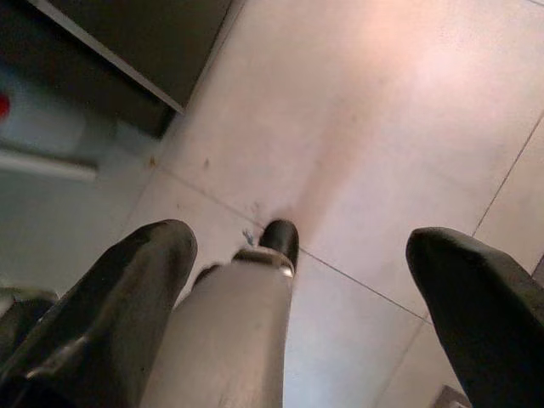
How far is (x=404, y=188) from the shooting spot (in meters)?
0.595

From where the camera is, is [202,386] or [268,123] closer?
[202,386]

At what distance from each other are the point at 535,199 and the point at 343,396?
18.61 inches

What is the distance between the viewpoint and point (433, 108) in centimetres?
58.1

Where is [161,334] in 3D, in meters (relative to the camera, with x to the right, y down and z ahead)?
(-0.027, 0.032, 0.083)

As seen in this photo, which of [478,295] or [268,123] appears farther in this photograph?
[268,123]

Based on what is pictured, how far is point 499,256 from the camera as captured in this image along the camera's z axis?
7.1 centimetres

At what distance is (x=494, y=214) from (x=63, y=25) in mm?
649

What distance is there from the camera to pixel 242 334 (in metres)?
0.153

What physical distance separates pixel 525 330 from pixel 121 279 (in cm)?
7.4

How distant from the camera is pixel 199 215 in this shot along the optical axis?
648 mm

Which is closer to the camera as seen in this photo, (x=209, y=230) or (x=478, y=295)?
(x=478, y=295)

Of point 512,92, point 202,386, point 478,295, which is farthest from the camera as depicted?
point 512,92

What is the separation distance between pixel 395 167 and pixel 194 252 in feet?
1.798

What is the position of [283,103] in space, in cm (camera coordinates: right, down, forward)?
(2.0, -17.3, 61.2)

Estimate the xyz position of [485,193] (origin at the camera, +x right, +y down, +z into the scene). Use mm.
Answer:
(360, -12, 577)

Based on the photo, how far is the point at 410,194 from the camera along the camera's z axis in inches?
23.37

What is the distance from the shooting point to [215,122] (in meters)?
0.634

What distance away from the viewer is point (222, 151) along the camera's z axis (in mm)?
635

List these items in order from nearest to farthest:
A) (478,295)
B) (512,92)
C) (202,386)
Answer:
(478,295) < (202,386) < (512,92)

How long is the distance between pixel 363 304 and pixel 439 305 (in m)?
0.557

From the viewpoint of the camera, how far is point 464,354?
0.075 m

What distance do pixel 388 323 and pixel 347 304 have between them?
0.077 m
